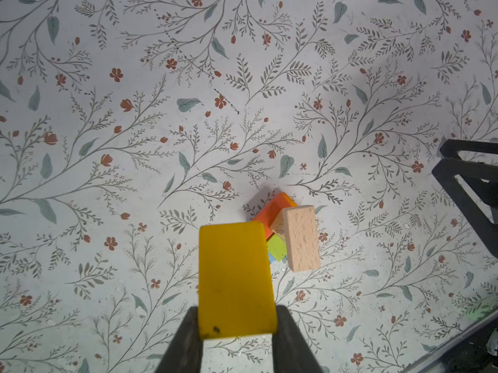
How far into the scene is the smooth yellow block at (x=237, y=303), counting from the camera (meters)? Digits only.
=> 0.083
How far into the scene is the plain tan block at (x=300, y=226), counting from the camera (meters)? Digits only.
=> 0.219
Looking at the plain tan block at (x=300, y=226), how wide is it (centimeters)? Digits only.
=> 3.3
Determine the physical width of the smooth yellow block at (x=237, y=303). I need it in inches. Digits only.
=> 1.1
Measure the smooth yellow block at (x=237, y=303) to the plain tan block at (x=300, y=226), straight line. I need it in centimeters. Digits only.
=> 14.9
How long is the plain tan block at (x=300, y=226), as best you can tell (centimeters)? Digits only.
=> 6.0
